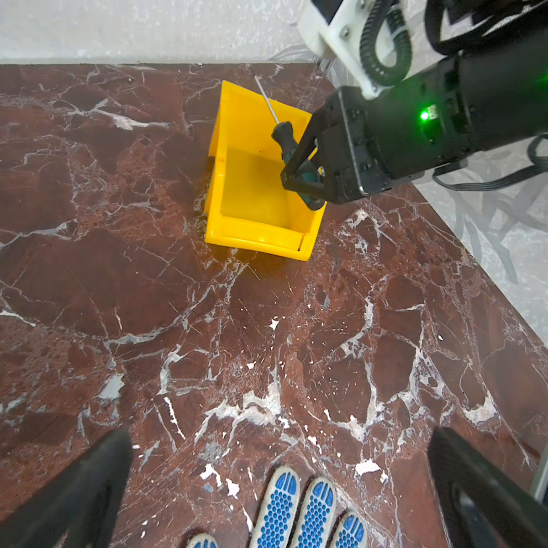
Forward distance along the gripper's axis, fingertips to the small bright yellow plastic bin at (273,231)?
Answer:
about 0.247m
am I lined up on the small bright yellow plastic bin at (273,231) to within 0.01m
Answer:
no
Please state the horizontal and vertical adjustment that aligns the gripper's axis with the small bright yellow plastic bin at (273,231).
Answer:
0.006m left and 0.024m down
